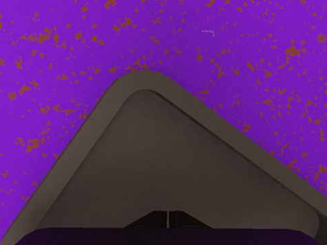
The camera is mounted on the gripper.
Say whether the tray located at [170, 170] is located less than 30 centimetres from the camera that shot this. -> yes
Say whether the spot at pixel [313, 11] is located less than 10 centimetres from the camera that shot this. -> no
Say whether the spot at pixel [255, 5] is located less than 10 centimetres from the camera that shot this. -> no
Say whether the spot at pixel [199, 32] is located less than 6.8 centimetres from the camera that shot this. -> no
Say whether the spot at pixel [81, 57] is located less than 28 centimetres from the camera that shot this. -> yes
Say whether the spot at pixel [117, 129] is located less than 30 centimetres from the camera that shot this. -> yes
